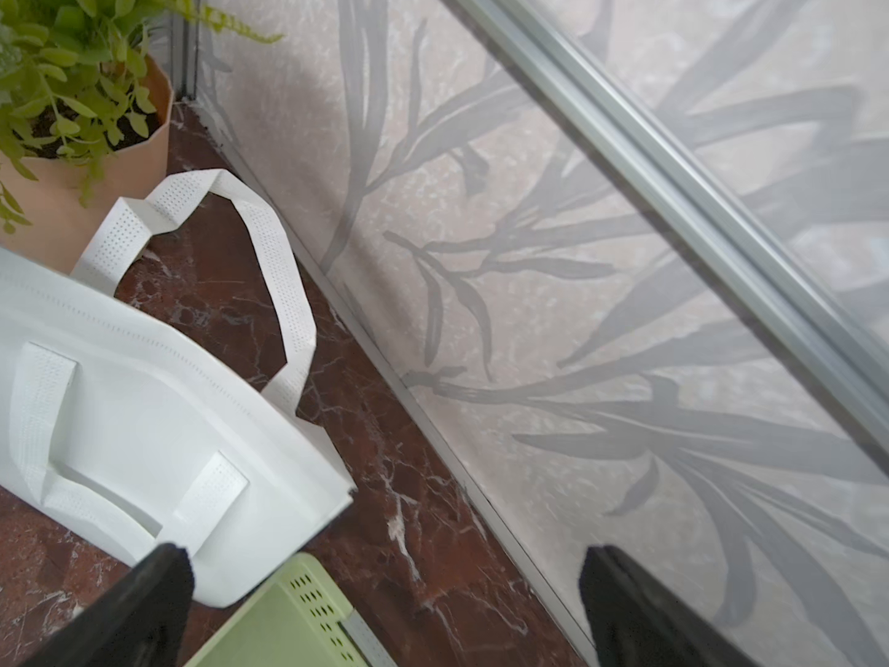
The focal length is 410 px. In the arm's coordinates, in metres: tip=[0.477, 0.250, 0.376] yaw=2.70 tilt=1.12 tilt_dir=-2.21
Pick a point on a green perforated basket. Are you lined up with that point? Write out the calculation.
Green perforated basket: at (282, 645)
Where the gripper would land, going straight down: (243, 615)
Offset right in the picture ~ 0.047 m
Offset up in the picture ~ -0.018 m
Picture right, in the arm's axes = (cos(yaw), sin(yaw)) = (cos(2.70), sin(2.70)) = (-0.904, 0.427)
Picture up, in the arm's axes = (-sin(yaw), cos(yaw)) = (-0.427, -0.904)
Move = offset right * picture right + offset up * picture up = 0.047 * (-0.904, 0.427) + (-0.018) * (-0.427, -0.904) = (-0.035, 0.036) m
New position = tip + move = (0.477, 0.250) + (-0.035, 0.036) = (0.442, 0.286) m
Length of the move = sqrt((-0.035)**2 + 0.036**2) = 0.050 m
Lined up (within 0.02 m)? 0.050 >= 0.02, so no
